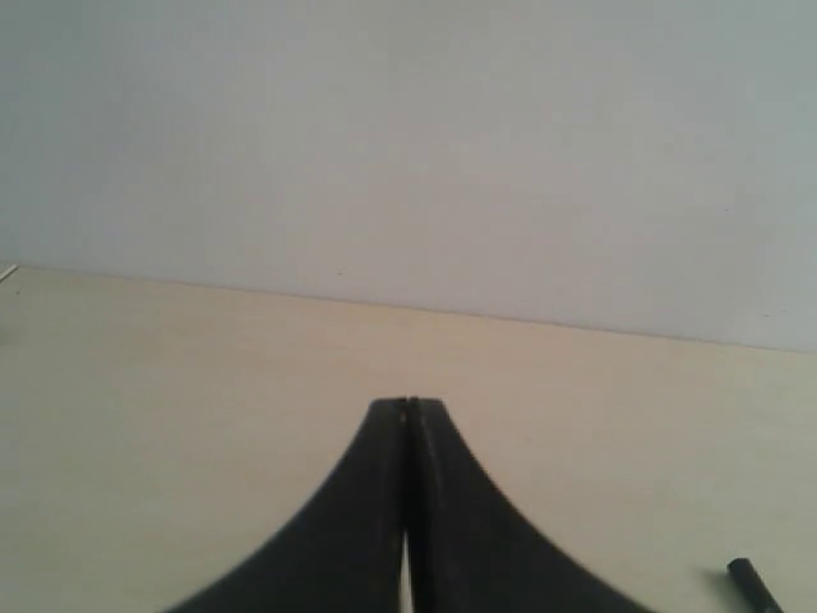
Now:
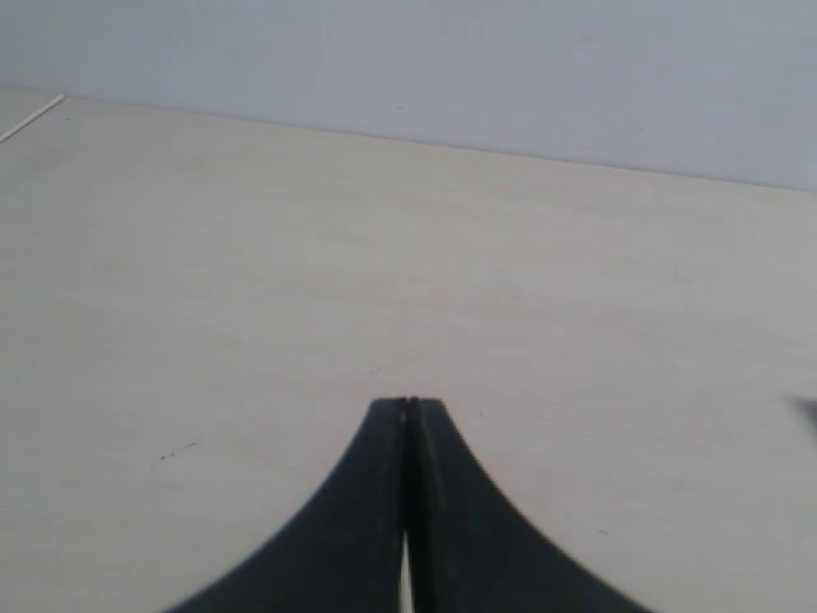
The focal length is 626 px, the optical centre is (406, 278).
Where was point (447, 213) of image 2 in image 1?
[388, 384]
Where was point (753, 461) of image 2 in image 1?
out of view
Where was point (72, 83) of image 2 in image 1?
[30, 255]
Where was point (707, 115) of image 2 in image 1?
[620, 284]
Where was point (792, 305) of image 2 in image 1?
[701, 474]
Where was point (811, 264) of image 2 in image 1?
[718, 428]
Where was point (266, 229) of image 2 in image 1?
[213, 409]
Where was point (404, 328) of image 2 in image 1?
hidden
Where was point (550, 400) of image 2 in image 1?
hidden
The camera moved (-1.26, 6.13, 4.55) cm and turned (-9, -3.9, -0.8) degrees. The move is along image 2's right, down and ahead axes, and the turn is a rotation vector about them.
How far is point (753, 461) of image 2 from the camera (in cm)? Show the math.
Match in image 1: out of view, so can't triangulate
Depth by eye ≈ 34.3 cm
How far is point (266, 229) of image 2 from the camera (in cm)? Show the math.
Match in image 1: (213, 409)
Lens distortion: small
Corrected for the turn = (213, 409) rotated by (9, 3.9, 0.8) degrees = (261, 305)
Parallax in y = 305 - 229 = 76 px
Pixels from centre = 305 - 278 = 27 px
Depth = (focal length · move down - pixels from centre · move ahead) / parallax = (626 · 6.13 - 27 · 4.55) / 76 = (3837.38 - 122.85) / 76 = 3714.53 / 76 = 48.9 cm
